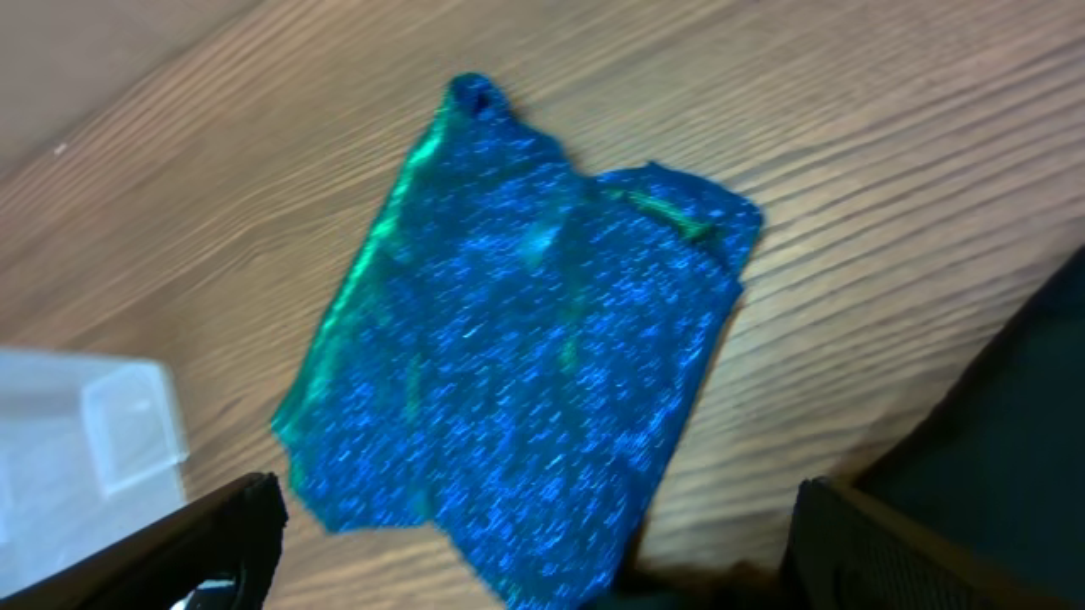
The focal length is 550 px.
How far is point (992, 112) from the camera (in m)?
0.244
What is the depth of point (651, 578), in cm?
27.0
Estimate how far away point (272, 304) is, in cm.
35.2
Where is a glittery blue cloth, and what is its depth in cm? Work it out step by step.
Location: (480, 417)
Endpoints: (433, 522), (593, 176)
Apparent size = sqrt((593 - 433)^2 + (522 - 176)^2) = 381 px
Actual size ≈ 20.2 cm
Depth = focal length * actual size / apparent size = 550 * 20.2 / 381 = 29.2 cm
